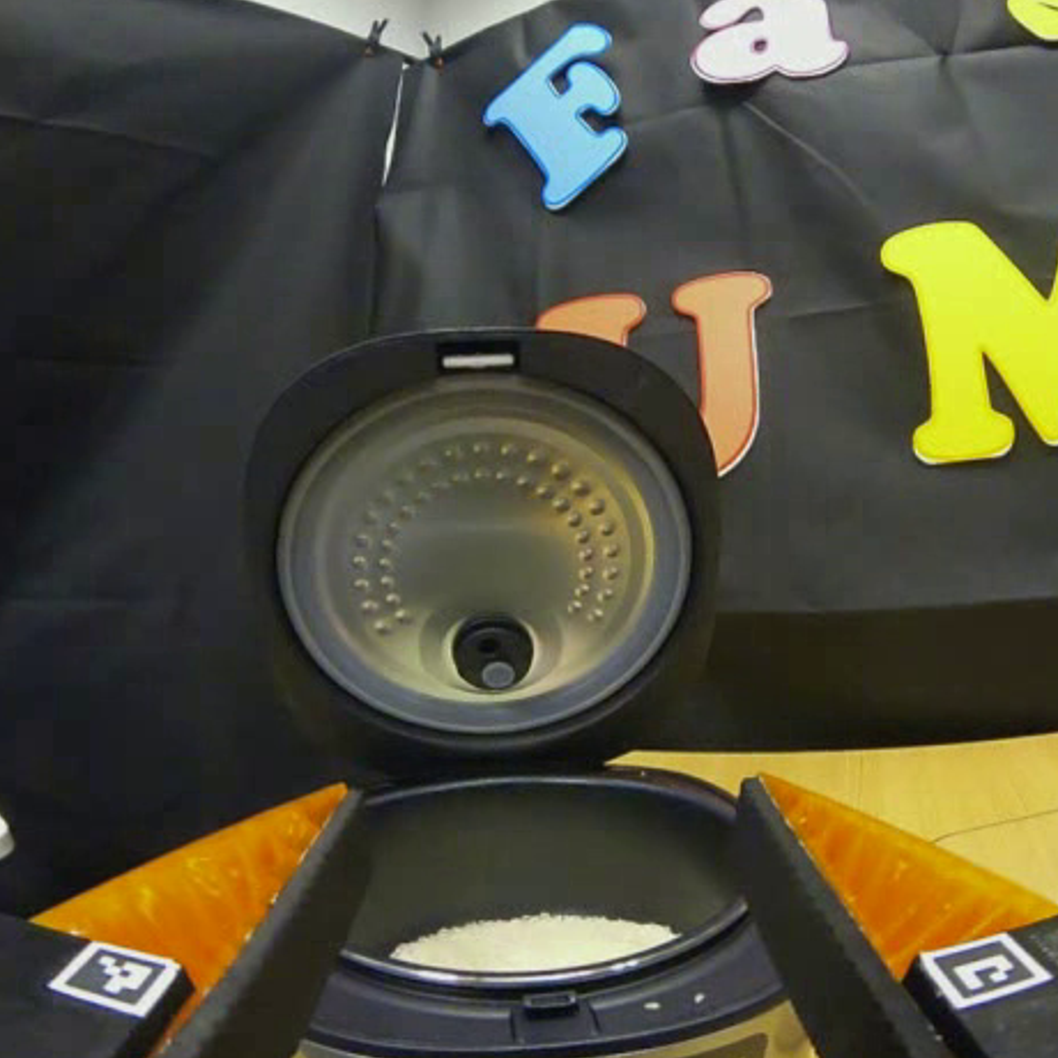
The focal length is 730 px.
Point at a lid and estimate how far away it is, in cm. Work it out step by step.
Position in the image: (481, 511)
Endpoints: (252, 561), (714, 545)
Size in pixels = sqrt((714 - 252)**2 + (561 - 545)**2) = 462 px
Real size ~ 20.2 cm
Distance = focal length * real size / size in pixels = 730 * 20.2 / 462 = 31.9 cm
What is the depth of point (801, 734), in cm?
73.7
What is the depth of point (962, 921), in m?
0.075
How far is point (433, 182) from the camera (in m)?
1.074
